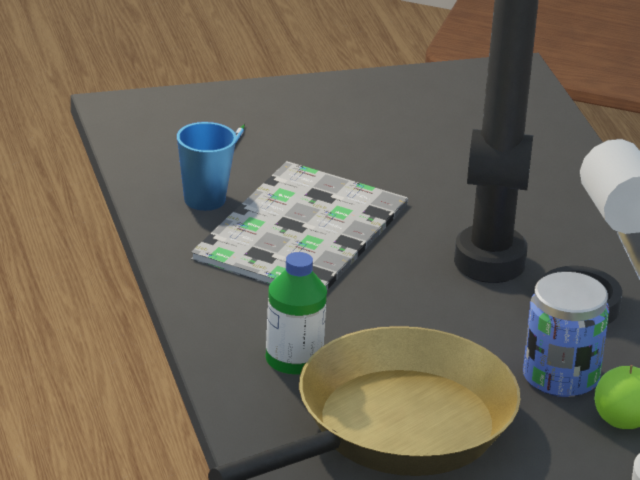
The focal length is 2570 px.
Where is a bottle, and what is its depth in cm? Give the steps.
Location: (295, 315)
Endpoints: (293, 373), (299, 252)
Span in pixels = sqrt((299 - 293)**2 + (373 - 252)**2) = 121 px
Actual span ~ 14.1 cm
Distance from the camera = focal length * actual span / span in pixels = 2570 * 14.1 / 121 = 299.5 cm
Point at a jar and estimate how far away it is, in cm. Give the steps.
Location: (566, 334)
Endpoints: (559, 396), (573, 272)
Span in pixels = sqrt((573 - 559)**2 + (396 - 272)**2) = 125 px
Actual span ~ 13.9 cm
Distance from the camera = focal length * actual span / span in pixels = 2570 * 13.9 / 125 = 285.8 cm
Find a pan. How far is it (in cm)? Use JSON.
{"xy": [397, 404], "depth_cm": 282.7}
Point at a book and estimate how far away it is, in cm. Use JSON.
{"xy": [300, 224], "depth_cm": 312.1}
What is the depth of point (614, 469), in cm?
275.3
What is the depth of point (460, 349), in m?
2.868
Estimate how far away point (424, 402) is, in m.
2.832
